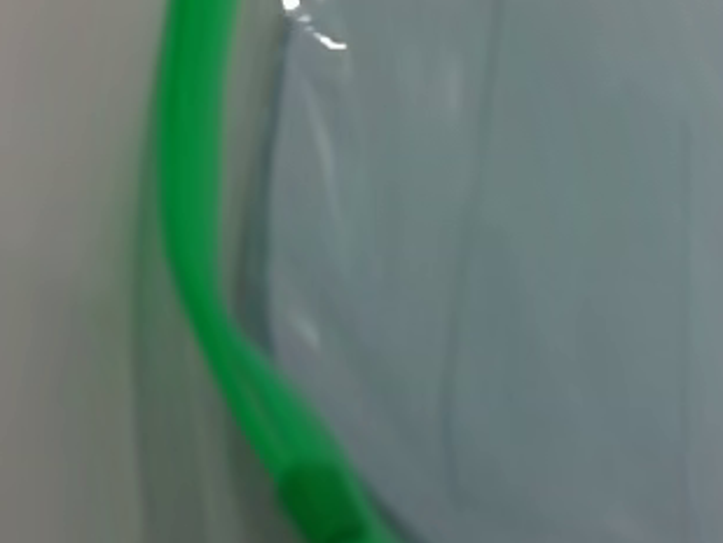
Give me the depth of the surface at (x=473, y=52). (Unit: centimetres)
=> 25.0
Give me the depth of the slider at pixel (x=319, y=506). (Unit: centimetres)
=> 21.1
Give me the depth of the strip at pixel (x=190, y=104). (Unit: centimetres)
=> 20.9
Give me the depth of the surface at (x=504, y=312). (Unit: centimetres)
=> 24.8
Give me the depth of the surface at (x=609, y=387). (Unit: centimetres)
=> 26.5
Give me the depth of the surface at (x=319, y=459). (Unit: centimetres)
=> 21.3
